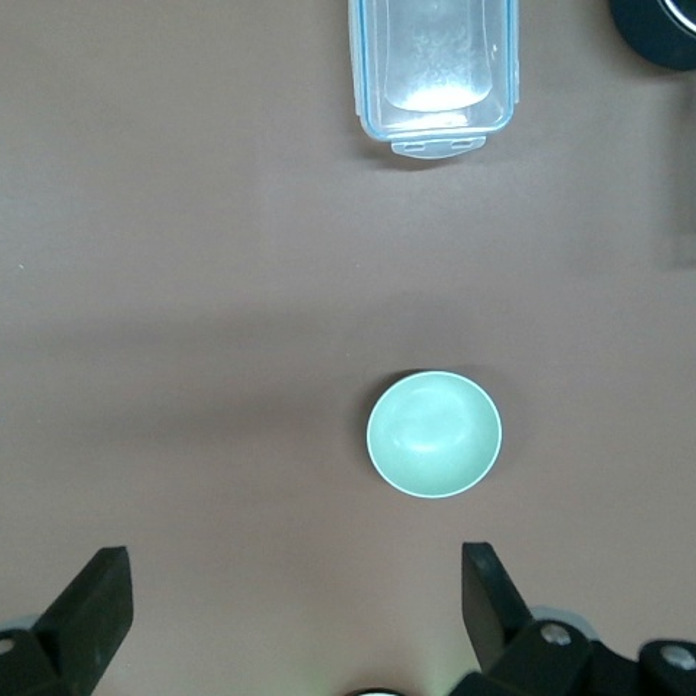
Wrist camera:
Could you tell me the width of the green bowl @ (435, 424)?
13.8 cm
